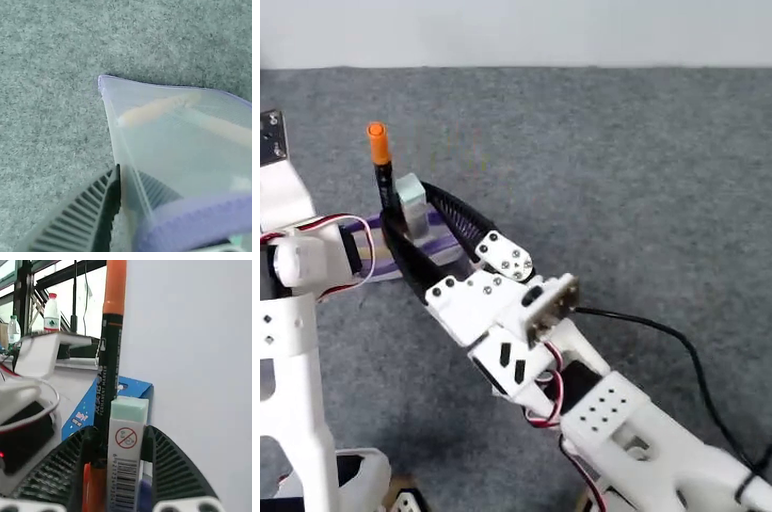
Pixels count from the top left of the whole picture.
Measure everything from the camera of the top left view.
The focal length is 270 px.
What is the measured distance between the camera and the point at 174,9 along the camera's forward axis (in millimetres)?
280

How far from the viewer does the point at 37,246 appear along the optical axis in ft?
0.27

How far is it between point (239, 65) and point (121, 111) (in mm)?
141

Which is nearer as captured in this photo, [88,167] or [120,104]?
[120,104]

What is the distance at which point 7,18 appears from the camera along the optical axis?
0.27m

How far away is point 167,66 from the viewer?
0.908 ft

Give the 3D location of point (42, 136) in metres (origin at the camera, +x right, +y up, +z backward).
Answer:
(-0.080, -0.010, -0.266)

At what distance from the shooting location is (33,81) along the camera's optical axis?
0.878ft

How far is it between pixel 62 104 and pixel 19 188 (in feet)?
0.29

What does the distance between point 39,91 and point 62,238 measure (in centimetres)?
20.3

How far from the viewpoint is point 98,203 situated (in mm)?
103

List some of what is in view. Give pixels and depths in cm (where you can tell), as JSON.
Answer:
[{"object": "pale slim stick", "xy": [156, 108], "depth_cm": 24.2}, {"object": "pouch", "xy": [209, 159]}]

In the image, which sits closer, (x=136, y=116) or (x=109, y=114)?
(x=136, y=116)

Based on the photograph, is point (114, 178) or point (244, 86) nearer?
point (114, 178)

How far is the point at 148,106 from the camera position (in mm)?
241

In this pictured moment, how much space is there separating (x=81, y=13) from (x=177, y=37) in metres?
0.10

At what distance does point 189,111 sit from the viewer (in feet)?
0.81

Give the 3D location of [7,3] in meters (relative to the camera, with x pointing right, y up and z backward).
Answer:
(-0.113, 0.118, -0.270)
